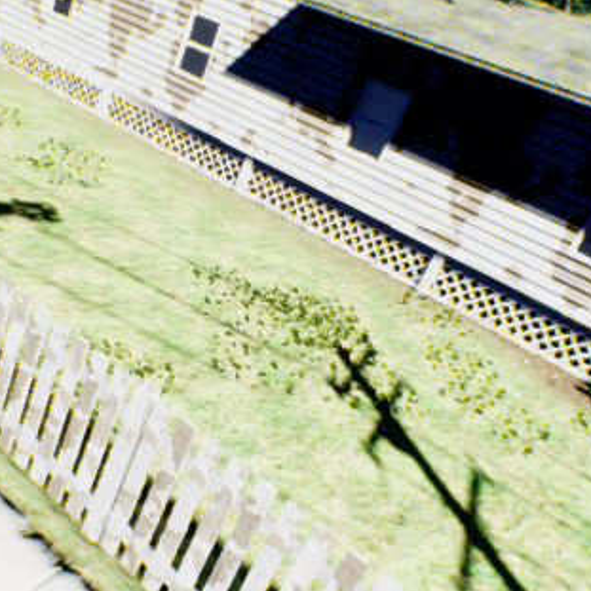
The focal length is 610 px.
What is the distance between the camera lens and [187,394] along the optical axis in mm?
6243

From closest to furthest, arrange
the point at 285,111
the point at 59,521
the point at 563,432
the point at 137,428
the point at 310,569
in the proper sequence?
the point at 310,569 → the point at 137,428 → the point at 59,521 → the point at 563,432 → the point at 285,111

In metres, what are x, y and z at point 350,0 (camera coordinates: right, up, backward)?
(1.07, 6.11, -12.57)

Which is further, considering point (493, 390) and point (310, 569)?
point (493, 390)

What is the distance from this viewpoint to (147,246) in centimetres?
941

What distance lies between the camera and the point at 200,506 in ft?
16.1

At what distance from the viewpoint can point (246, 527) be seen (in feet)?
11.5

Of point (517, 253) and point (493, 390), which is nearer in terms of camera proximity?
point (493, 390)

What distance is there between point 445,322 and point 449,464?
5311 mm

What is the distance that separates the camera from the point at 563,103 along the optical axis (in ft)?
38.4

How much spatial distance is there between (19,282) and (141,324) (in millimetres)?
1501

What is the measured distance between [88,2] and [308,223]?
28.7 ft

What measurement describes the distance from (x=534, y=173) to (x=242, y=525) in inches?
411

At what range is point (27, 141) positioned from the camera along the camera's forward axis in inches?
464

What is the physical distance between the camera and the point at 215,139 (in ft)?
49.1

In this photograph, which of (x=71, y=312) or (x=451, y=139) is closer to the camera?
(x=71, y=312)

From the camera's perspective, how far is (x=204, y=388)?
6477 millimetres

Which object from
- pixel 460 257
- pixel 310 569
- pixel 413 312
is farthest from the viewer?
pixel 460 257

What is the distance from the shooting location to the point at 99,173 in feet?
38.7

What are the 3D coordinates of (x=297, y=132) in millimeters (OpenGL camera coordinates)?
(-30, 3776, -13939)

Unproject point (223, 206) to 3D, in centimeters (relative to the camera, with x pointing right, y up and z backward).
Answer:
(-167, 201, -1337)

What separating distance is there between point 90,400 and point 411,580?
314 centimetres

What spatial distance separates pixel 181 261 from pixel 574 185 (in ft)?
24.4
